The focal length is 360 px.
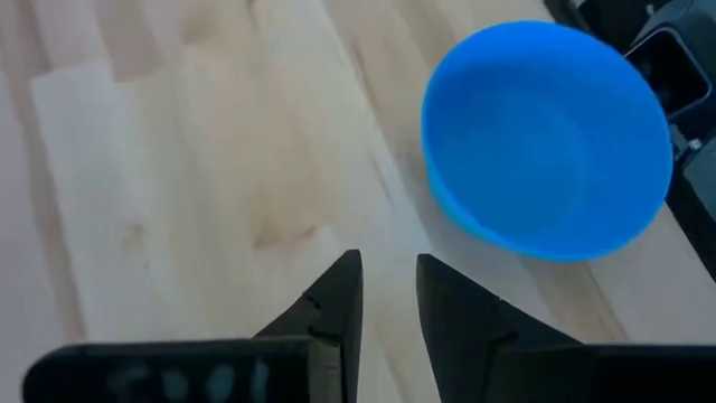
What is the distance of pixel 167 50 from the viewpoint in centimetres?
21.5

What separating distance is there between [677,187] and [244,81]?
0.270 meters

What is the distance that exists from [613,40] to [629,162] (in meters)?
0.106

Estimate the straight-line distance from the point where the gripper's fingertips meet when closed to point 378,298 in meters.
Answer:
0.087

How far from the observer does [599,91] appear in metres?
0.191

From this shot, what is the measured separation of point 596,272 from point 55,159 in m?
0.306

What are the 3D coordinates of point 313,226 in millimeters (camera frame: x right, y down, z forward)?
(-26, 11, 197)

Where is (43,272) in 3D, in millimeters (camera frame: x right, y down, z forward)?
(-159, 33, 180)

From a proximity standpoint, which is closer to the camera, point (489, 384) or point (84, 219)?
point (489, 384)

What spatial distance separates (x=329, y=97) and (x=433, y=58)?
72mm

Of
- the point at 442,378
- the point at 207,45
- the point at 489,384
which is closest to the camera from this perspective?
the point at 489,384

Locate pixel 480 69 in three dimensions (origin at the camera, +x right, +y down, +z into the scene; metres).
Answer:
(0.066, -0.076, 0.200)

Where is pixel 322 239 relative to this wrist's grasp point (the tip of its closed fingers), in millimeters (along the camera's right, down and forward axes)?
(-31, -1, 86)

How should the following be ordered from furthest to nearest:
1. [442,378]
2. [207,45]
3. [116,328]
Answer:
[207,45] > [116,328] > [442,378]

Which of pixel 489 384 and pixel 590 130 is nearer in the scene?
pixel 489 384

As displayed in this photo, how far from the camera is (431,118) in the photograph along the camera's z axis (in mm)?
186

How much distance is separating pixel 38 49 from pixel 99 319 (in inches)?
6.32

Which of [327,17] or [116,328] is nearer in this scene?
[116,328]

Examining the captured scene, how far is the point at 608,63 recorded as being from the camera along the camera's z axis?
0.598ft

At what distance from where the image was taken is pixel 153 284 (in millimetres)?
183

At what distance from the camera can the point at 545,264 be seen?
203 mm

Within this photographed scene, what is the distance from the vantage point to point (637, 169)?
6.90 inches

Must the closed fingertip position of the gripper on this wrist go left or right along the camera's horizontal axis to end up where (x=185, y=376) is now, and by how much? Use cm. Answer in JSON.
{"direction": "left", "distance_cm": 2.8}

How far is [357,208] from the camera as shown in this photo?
20.2 cm

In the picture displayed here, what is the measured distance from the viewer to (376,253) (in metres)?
0.196

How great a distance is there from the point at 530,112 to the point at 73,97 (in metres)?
0.265

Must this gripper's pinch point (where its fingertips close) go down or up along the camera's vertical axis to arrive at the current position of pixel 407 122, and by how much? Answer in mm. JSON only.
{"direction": "up", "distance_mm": 69}
